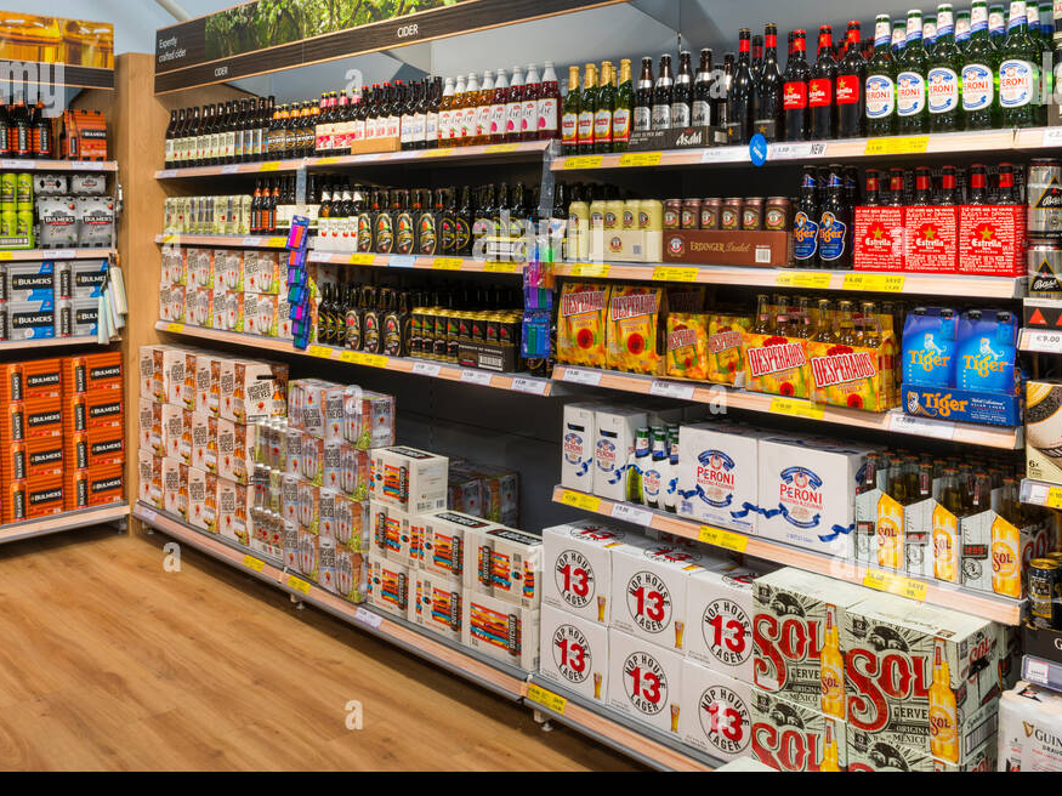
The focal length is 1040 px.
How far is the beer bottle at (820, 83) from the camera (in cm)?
277.5
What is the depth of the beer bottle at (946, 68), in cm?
252.9
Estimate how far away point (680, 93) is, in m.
3.15
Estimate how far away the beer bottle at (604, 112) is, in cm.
335.9
